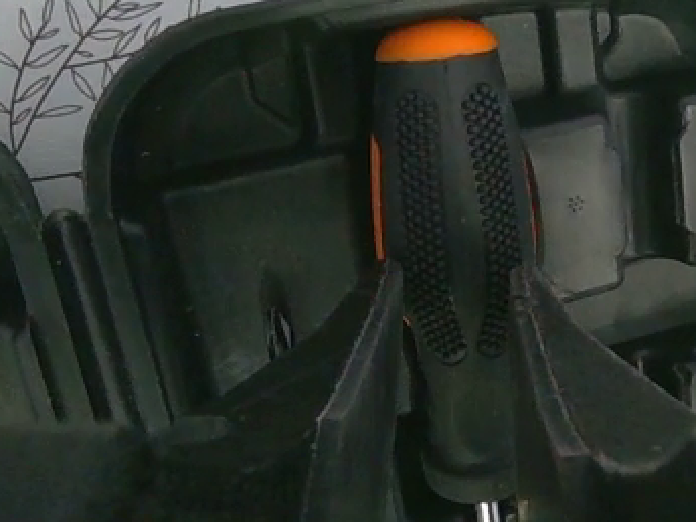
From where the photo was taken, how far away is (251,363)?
0.536 ft

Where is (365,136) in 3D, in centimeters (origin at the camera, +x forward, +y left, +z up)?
(16.0, -0.4, 2.5)

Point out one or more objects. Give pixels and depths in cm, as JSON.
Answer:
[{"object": "orange-capped screwdriver", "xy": [452, 175], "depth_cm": 14.7}]

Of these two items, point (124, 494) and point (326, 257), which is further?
point (326, 257)

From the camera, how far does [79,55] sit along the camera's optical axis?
157mm

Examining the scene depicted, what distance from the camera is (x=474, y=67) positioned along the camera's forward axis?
0.144m

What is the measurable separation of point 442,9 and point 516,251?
49 millimetres

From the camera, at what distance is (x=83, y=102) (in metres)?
0.160

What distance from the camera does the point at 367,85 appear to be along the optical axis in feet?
0.515

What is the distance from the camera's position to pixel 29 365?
0.485 feet

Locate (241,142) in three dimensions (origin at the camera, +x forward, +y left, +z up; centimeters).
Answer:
(15.7, 2.0, 2.3)

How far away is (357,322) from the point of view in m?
0.115

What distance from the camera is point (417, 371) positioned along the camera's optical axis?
0.542ft

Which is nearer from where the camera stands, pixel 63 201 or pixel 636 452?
pixel 636 452

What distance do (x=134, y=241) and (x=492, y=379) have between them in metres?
0.075

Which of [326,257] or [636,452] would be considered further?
[326,257]

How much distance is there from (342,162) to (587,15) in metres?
0.059
